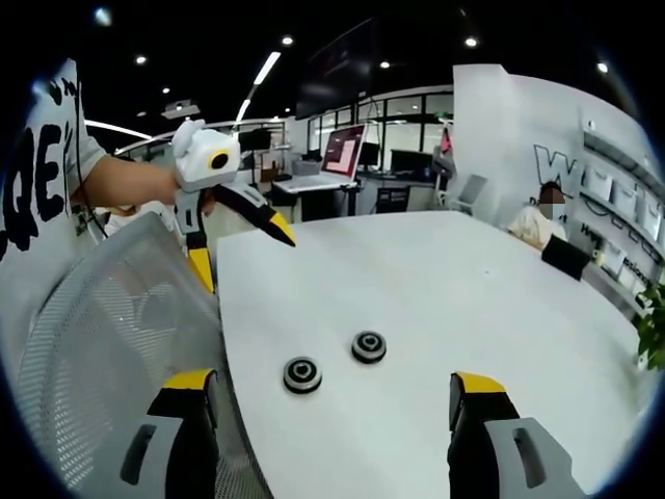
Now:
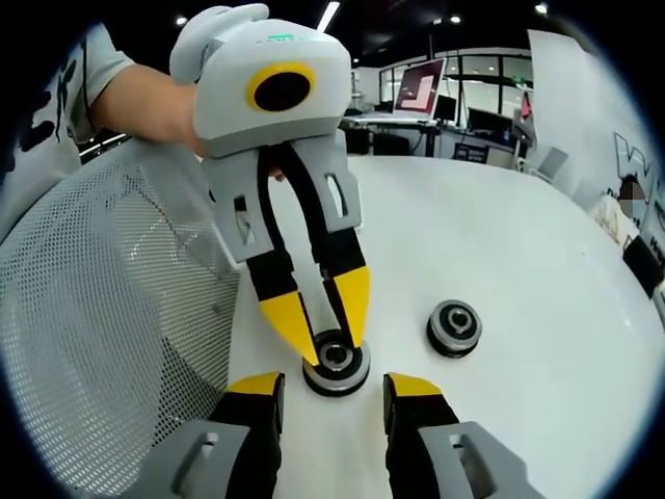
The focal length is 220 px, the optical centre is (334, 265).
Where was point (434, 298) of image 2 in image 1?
[354, 330]
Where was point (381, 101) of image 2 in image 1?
[309, 150]
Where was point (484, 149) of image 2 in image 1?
[406, 189]
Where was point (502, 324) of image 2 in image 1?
[404, 339]
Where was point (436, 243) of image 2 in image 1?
[354, 294]
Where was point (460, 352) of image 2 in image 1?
[375, 359]
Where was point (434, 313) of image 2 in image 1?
[354, 339]
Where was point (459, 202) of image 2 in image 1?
[373, 256]
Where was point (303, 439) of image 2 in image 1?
[293, 420]
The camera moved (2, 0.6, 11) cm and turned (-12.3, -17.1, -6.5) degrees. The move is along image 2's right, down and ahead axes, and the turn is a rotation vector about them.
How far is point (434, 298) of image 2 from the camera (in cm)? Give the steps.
In image 1: (354, 330)
Lens distortion: too large to triangulate
Estimated depth ≈ 17.6 cm
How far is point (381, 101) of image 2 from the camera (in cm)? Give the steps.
In image 1: (309, 150)
Lens distortion: too large to triangulate
Estimated depth ≈ 368.9 cm
